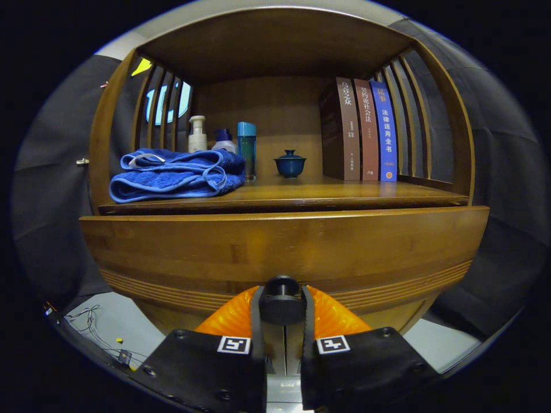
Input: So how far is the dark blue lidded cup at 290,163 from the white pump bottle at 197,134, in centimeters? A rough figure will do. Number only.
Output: 23
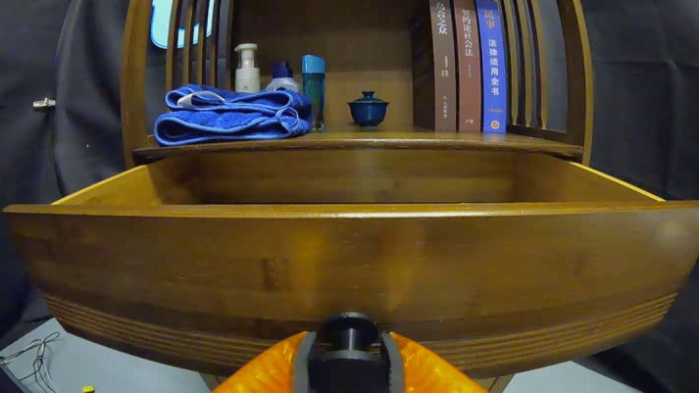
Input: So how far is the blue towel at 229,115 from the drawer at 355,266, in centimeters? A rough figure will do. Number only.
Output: 27
